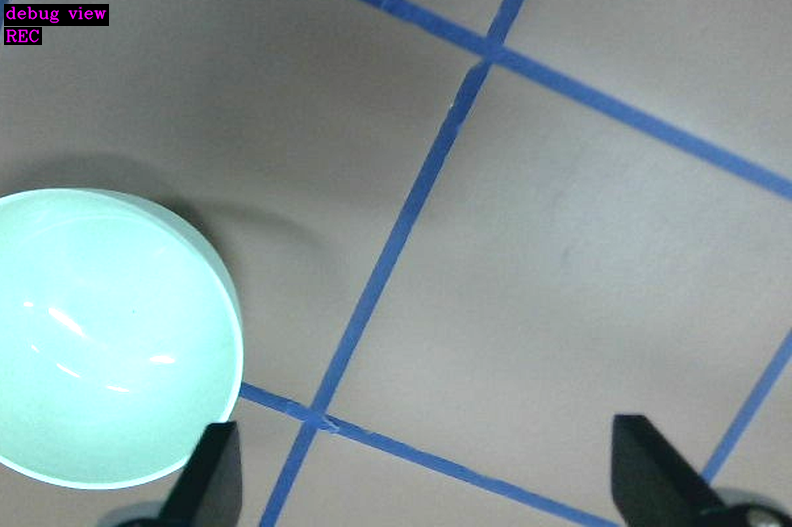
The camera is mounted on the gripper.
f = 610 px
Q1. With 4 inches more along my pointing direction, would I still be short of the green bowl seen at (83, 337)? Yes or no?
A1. Yes.

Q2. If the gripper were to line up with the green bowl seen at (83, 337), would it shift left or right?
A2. Left.

